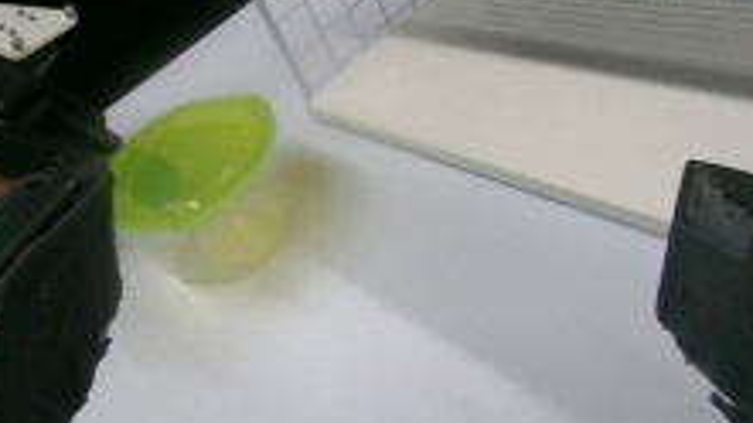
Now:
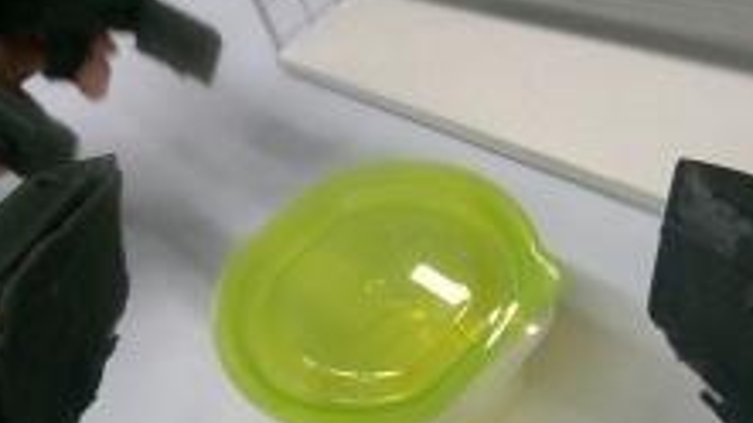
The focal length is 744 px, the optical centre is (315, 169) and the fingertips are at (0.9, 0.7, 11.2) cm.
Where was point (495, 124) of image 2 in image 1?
[522, 162]
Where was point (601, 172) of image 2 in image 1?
[627, 205]
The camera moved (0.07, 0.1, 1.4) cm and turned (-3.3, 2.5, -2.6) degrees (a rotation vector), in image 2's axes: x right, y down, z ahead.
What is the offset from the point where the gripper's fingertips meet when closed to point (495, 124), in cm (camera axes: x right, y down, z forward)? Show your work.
In image 1: (522, 162)
Lens distortion: small
With the camera's turn undone = (522, 162) rotated by (3.3, -2.5, 2.6) degrees = (489, 128)
Parallax in x = 489 − 495 = -6 px, too small to triangulate
Depth by eye ≈ 34.0 cm
Right of the camera = (x − centre x) × depth ÷ focal length = (495 − 315) × 34.0 ÷ 744 = 8.2 cm
Down from the camera = (y − centre y) × depth ÷ focal length = (124 − 169) × 34.0 ÷ 744 = -2.1 cm
Offset = (right, down, depth) − fingertips = (8.2, -2.1, 34.0) − (0.9, 0.7, 11.2) = (7.3, -2.8, 22.8) cm
Would closing now pinch that exact spot? no
